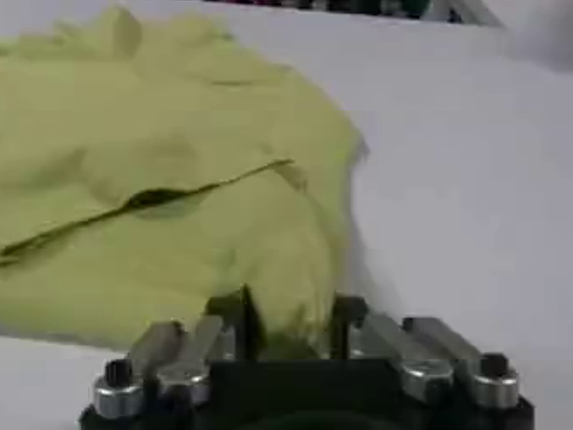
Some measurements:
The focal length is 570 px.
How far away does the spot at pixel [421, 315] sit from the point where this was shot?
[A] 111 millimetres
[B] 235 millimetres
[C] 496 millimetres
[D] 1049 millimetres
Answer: B
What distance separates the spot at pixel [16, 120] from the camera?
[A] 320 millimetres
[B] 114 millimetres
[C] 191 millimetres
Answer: A
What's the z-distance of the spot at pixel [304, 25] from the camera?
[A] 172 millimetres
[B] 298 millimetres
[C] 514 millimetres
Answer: C
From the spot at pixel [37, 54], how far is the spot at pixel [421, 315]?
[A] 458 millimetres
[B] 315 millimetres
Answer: B
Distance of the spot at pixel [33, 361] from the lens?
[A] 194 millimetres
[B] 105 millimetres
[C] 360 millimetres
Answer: A
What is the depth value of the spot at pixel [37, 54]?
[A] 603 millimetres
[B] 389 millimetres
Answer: B
